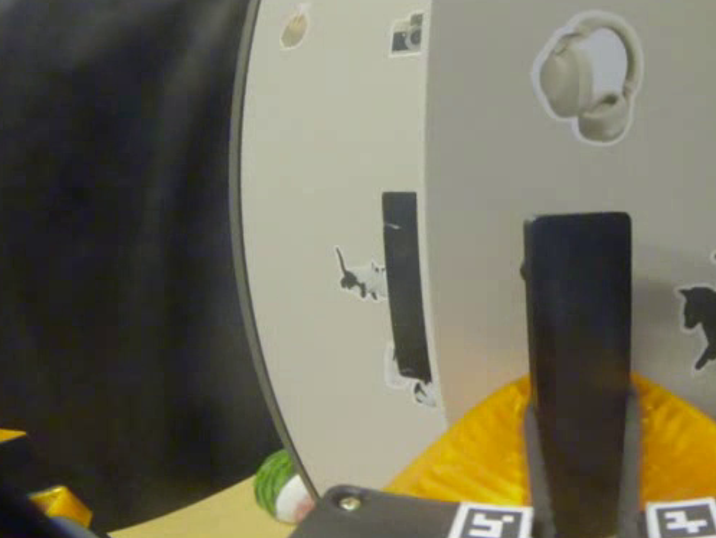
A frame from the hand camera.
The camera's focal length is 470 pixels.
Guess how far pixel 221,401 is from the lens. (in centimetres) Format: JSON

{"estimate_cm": 87}

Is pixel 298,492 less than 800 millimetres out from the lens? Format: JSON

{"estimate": true}

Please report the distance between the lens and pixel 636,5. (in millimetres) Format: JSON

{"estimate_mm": 112}

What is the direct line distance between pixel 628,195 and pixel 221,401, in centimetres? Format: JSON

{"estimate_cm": 90}

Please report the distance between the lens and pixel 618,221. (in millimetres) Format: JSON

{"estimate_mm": 103}

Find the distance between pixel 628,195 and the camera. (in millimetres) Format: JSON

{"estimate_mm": 129}

